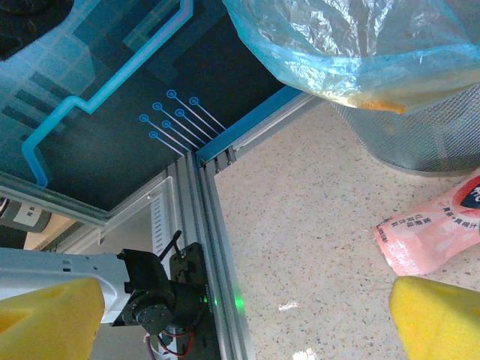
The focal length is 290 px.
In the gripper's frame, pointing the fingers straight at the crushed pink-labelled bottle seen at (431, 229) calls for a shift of 168 mm to the right and 80 mm down.
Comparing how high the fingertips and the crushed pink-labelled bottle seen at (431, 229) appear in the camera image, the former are lower.
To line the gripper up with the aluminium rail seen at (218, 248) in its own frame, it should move 40 mm to the left and 236 mm down.
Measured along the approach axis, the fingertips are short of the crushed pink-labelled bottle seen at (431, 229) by 148 mm.
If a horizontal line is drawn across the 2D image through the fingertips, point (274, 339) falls below it.
